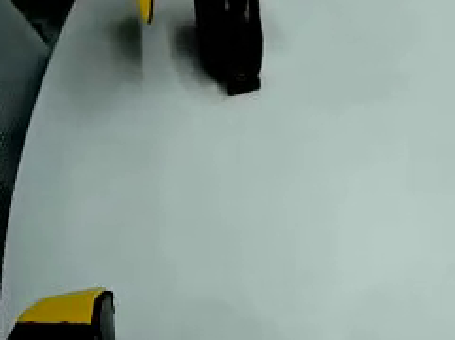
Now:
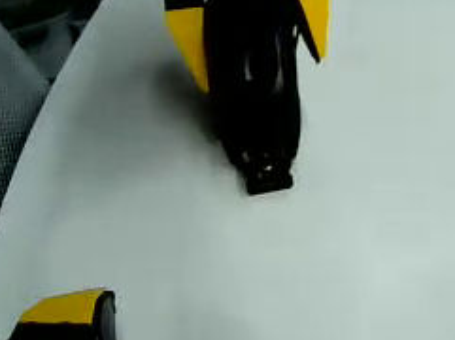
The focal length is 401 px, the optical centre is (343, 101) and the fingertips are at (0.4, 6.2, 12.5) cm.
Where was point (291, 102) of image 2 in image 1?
[256, 28]
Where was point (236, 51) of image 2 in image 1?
out of view
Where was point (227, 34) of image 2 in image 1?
out of view
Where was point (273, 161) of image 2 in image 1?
[245, 70]
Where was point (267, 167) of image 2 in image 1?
[240, 73]
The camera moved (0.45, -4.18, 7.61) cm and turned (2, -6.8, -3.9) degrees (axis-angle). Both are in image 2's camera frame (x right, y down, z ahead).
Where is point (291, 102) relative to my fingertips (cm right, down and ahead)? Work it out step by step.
Same point in image 1: (256, 28)
Lens distortion: small
With the camera's turn undone = (256, 28) rotated by (-2, 6.8, 3.9) degrees = (310, 40)
Disparity in y = 40 - 102 = -62 px
Pixels from centre = 40 - 101 = -61 px
Depth = (focal length * move down - pixels from centre * move ahead) / disparity = (401 * (-4.18) - (-61) * 7.61) / (-62) = (-1676.18 - (-464.21)) / (-62) = -1211.97 / (-62) = 19.5 cm
Right of the camera = (x - centre x) * depth / focal length = (291 - 343) * 19.5 / 401 = -2.5 cm
Down from the camera = (y - centre y) * depth / focal length = (102 - 101) * 19.5 / 401 = 0.0 cm
Offset = (right, down, depth) - fingertips = (-2.5, 0.0, 19.5) - (0.4, 6.2, 12.5) = (-2.9, -6.2, 7.0) cm
If I closed now, would that point be between the fingertips? no
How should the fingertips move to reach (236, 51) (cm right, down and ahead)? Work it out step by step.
Same point in image 1: out of view, so can't triangulate
Depth by eye: about 18.3 cm
Right of the camera = (x - centre x) * depth / focal length = (236 - 343) * 18.3 / 401 = -4.9 cm
Down from the camera = (y - centre y) * depth / focal length = (51 - 101) * 18.3 / 401 = -2.3 cm
Offset = (right, down, depth) - fingertips = (-4.9, -2.3, 18.3) - (0.4, 6.2, 12.5) = (-5.3, -8.5, 5.8) cm
If I closed now, would that point be between the fingertips? no
